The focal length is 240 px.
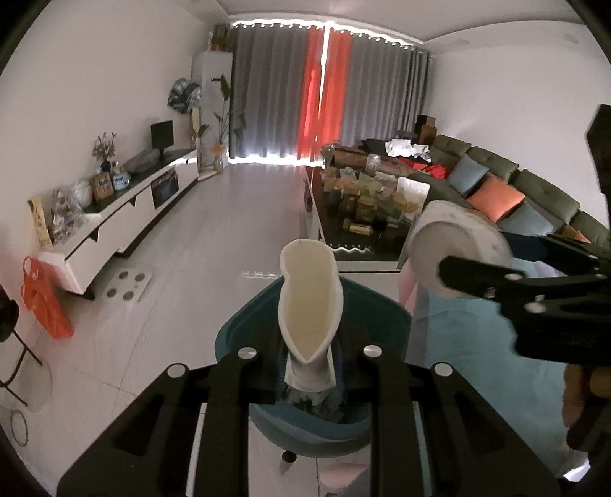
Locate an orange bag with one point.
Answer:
(46, 301)

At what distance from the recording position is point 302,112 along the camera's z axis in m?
3.131

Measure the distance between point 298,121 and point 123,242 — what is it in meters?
2.947

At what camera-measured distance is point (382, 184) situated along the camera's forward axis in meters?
1.171

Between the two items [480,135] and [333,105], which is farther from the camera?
[333,105]

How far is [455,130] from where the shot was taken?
251.0 cm

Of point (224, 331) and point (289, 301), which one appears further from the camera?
point (224, 331)

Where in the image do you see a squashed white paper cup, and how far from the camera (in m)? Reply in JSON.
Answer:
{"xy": [309, 306], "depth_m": 0.100}

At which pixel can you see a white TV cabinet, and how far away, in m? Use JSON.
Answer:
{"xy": [126, 218], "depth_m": 1.246}

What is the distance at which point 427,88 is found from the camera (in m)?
2.857

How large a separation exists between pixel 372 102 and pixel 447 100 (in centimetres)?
119.0

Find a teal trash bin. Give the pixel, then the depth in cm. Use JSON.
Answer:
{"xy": [386, 312], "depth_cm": 29.5}

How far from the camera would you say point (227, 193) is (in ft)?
7.640

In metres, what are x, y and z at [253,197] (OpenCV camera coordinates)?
(-0.563, -0.512, 2.302)

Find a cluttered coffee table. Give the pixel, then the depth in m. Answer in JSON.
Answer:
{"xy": [366, 213], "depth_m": 1.067}

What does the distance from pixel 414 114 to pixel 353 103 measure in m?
1.067

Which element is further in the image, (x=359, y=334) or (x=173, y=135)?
(x=173, y=135)

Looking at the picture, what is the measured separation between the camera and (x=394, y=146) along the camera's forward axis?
107.10 inches

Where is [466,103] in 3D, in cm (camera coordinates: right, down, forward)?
(210.8, -193.0, 215.8)

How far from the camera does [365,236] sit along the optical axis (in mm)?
1001

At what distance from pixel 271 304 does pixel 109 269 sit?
5.053 feet

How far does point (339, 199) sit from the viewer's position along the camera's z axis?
1.182 metres
